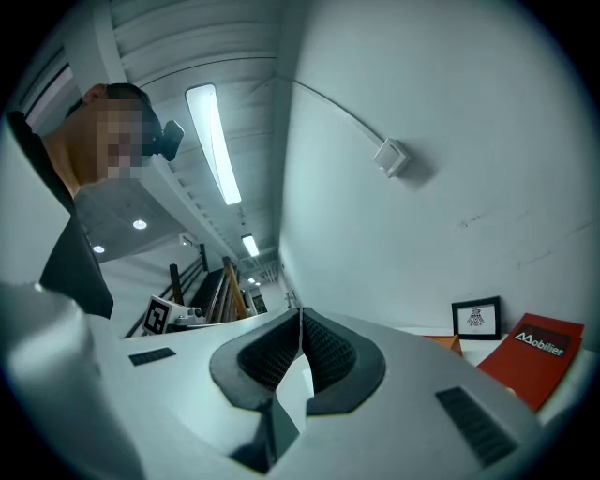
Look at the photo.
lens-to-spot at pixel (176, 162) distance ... 41.1 inches
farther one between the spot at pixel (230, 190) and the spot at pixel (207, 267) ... the spot at pixel (207, 267)
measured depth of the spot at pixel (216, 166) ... 39.1 inches
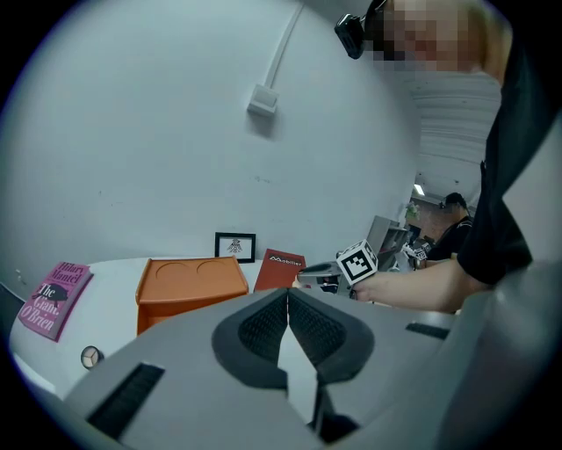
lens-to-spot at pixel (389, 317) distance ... 1.9 inches
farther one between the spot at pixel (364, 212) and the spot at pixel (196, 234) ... the spot at pixel (364, 212)
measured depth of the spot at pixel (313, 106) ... 17.4 inches
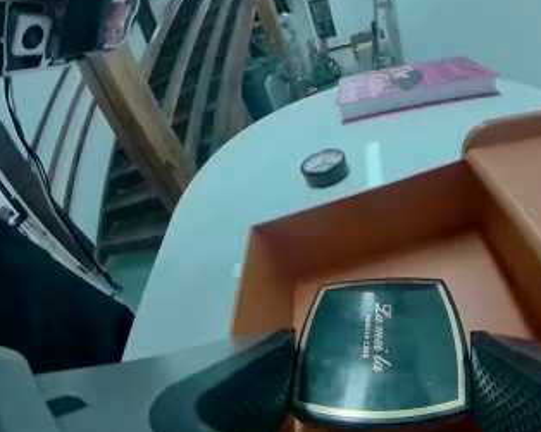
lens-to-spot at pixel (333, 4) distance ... 129.7 inches
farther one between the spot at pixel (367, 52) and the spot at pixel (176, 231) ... the spot at pixel (367, 52)
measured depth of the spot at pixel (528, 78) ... 11.9 inches
